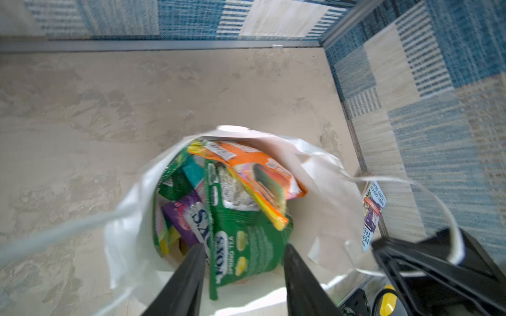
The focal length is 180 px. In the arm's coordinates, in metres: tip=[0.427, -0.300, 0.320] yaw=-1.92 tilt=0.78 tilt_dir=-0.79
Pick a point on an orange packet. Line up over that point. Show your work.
Orange packet: at (269, 182)
Where the gripper would land: (195, 220)
Offset right in the picture: about 0.057 m
Offset up in the picture: about 0.041 m
Picture right, in the arm's axes = (cos(yaw), sin(yaw)) = (cos(-1.92), sin(-1.92)) = (-0.342, -0.940)
Picture up, in the arm's axes = (-sin(yaw), cos(yaw)) = (0.940, -0.342)
Move = offset right * picture right + offset up * picture up = 0.057 * (-0.342, -0.940) + 0.041 * (0.940, -0.342) = (0.019, -0.068) m
Target = tip + move = (0.427, -0.300) + (0.019, -0.068) = (0.446, -0.368) m
Distance to move = sqrt(0.019^2 + (-0.068)^2) = 0.071 m
Lined up already (within 0.02 m)? 0.071 >= 0.02, so no
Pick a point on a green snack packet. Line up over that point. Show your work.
Green snack packet: at (246, 247)
Where the gripper would land: (195, 220)
Offset right in the picture: about 0.047 m
Offset up in the picture: about -0.023 m
Picture right, in the arm's axes = (cos(yaw), sin(yaw)) = (cos(-1.92), sin(-1.92)) = (-0.342, -0.940)
Picture up, in the arm's axes = (-sin(yaw), cos(yaw)) = (0.940, -0.342)
Move = offset right * picture right + offset up * picture up = 0.047 * (-0.342, -0.940) + (-0.023) * (0.940, -0.342) = (-0.038, -0.036) m
Target = tip + move = (0.427, -0.300) + (-0.038, -0.036) = (0.389, -0.336) m
Distance to move = sqrt((-0.038)^2 + (-0.036)^2) = 0.052 m
Lined up already (within 0.02 m)? 0.052 >= 0.02, so no
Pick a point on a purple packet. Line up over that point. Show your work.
Purple packet: at (185, 212)
Where the gripper would land: (195, 220)
Offset right in the picture: about -0.013 m
Offset up in the picture: about 0.010 m
Picture right, in the arm's axes = (cos(yaw), sin(yaw)) = (cos(-1.92), sin(-1.92)) = (-0.342, -0.940)
Picture up, in the arm's axes = (-sin(yaw), cos(yaw)) = (0.940, -0.342)
Move = offset right * picture right + offset up * picture up = -0.013 * (-0.342, -0.940) + 0.010 * (0.940, -0.342) = (0.014, 0.009) m
Target = tip + move = (0.427, -0.300) + (0.014, 0.009) = (0.441, -0.291) m
Distance to move = sqrt(0.014^2 + 0.009^2) = 0.017 m
Lined up already (within 0.02 m)? 0.017 < 0.02, so yes
